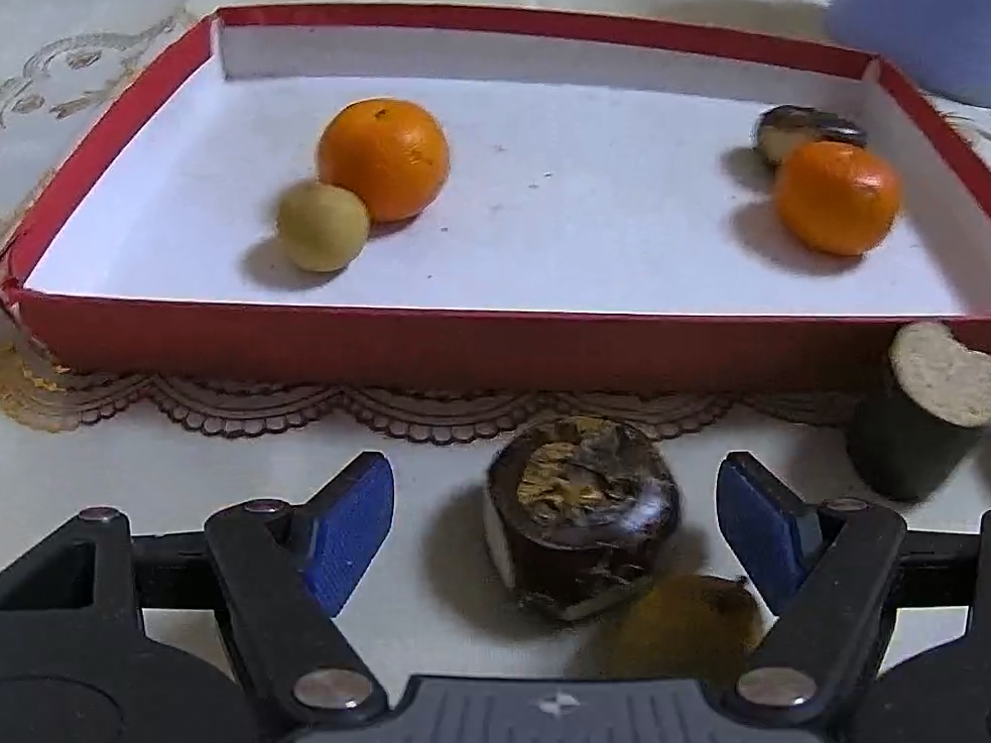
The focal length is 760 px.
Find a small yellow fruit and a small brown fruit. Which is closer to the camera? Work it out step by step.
Small yellow fruit: at (323, 226), depth ≈ 20.8 cm
Small brown fruit: at (691, 624), depth ≈ 12.6 cm
Depths: 12.6 < 20.8
Closer to the camera: small brown fruit
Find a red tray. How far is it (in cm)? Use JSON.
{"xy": [544, 337], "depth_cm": 17.3}
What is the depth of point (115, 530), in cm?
8.4
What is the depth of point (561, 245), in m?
0.242
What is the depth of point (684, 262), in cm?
24.1
